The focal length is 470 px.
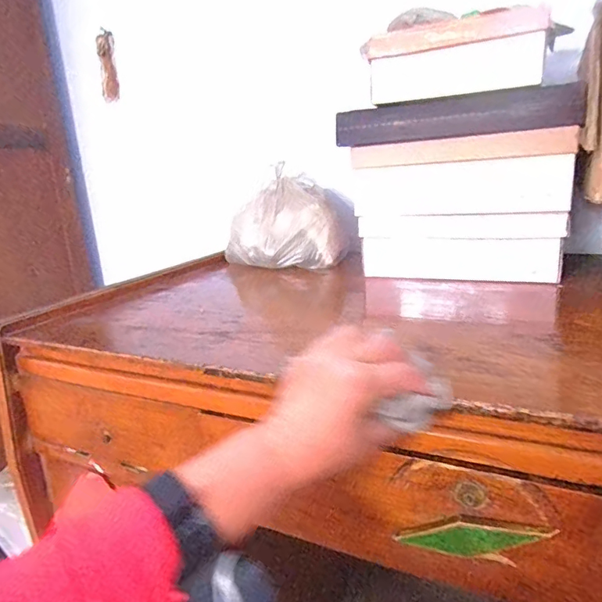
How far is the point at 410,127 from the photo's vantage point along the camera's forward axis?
2.419ft

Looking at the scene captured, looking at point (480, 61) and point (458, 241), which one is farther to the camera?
point (458, 241)

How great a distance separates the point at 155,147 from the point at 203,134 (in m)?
0.154

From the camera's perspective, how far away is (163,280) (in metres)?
0.866

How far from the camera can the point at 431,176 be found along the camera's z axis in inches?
30.04

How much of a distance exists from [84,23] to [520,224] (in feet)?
3.887

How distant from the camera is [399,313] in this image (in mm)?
793

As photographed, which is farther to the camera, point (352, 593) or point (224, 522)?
point (352, 593)

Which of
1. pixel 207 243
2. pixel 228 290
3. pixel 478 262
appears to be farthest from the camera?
pixel 207 243

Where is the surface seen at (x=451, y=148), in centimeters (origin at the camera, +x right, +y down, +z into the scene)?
(23.5, -23.9, 73.2)

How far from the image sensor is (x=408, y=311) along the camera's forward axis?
2.587ft

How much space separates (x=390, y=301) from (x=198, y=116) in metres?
0.997

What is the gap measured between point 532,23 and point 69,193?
122.0cm

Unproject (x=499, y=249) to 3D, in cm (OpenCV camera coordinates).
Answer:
(30.1, -7.8, 71.0)

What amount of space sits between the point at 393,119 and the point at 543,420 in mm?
553

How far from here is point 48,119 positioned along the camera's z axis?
1.357 m

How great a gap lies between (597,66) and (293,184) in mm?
517

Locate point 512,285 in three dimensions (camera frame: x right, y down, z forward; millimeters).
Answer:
(314, -23, 696)

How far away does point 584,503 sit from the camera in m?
0.338

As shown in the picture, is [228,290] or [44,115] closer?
[228,290]

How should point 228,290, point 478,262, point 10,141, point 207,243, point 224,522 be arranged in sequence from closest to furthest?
point 224,522
point 478,262
point 228,290
point 10,141
point 207,243

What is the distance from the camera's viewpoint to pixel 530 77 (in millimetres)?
637

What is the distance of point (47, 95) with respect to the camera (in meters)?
1.464
